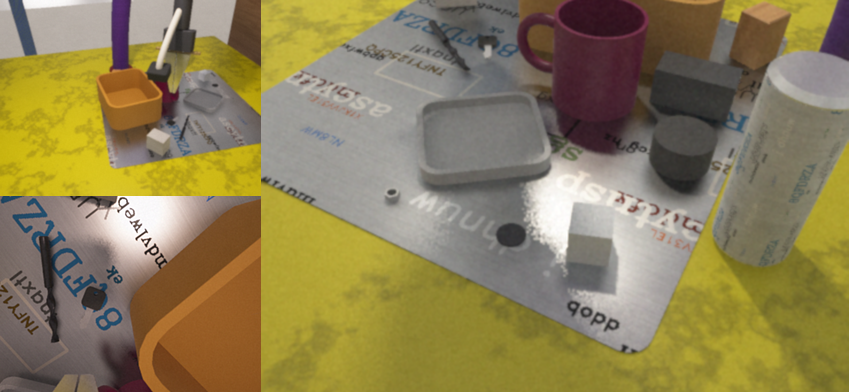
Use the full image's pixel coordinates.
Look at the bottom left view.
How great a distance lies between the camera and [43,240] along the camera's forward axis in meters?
0.150

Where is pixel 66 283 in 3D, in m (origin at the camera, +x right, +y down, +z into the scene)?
(-0.059, -0.010, 0.170)

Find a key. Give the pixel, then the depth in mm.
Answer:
(91, 304), 174 mm

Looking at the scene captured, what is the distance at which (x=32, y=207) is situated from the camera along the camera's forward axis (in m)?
0.149

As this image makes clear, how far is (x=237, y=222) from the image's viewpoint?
12.9 centimetres

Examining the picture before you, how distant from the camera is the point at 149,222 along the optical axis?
0.161m

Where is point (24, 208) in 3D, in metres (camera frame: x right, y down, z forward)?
(-0.088, -0.071, 0.149)

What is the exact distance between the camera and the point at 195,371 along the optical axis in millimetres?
203

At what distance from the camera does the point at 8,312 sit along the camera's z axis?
17.4 centimetres

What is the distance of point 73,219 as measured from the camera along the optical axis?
0.508 feet

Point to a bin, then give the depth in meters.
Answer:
(239,328), 0.192 meters

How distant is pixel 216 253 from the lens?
11.7 centimetres
